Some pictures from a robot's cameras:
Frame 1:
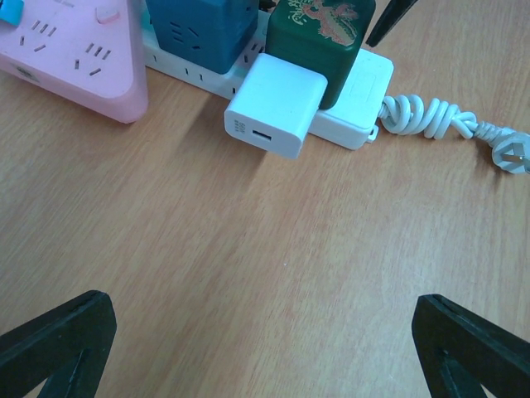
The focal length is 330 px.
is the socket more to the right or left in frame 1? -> Left.
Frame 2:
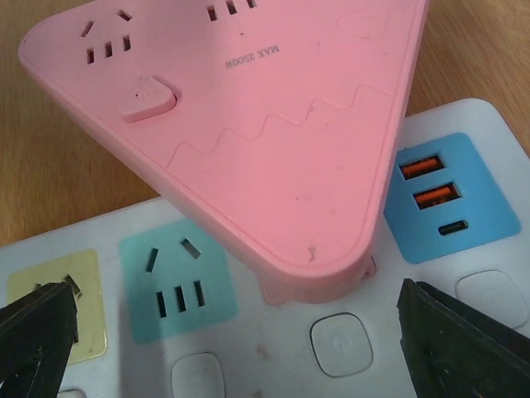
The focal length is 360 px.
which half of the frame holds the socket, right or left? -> Left.
